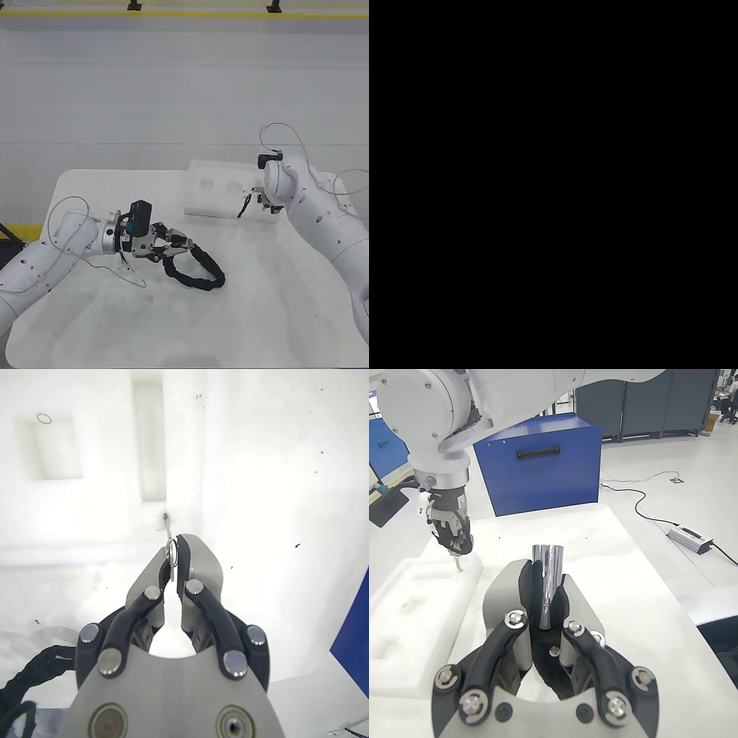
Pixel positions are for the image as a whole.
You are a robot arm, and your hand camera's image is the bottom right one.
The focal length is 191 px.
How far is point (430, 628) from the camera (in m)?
0.321
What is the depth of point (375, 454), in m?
3.310
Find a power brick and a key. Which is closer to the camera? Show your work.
Power brick: at (690, 539), depth ~ 129.3 cm
Key: at (457, 565), depth ~ 40.9 cm
Depths: 40.9 < 129.3
Closer to the camera: key
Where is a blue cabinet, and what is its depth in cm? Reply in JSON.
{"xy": [541, 464], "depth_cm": 62.3}
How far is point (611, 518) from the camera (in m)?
0.568
